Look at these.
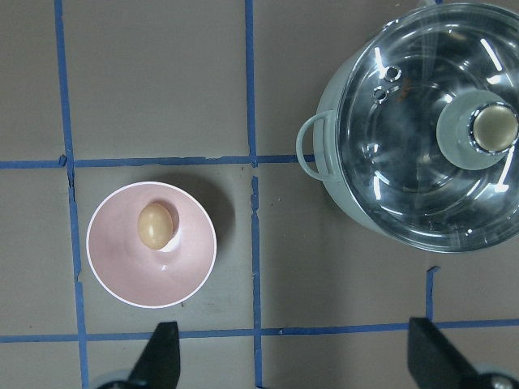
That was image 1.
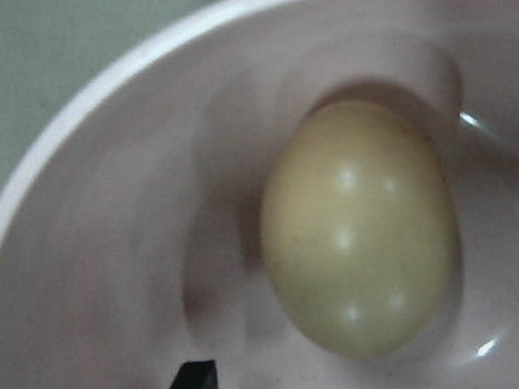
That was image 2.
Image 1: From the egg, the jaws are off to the right as seen in the photo.
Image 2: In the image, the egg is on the right.
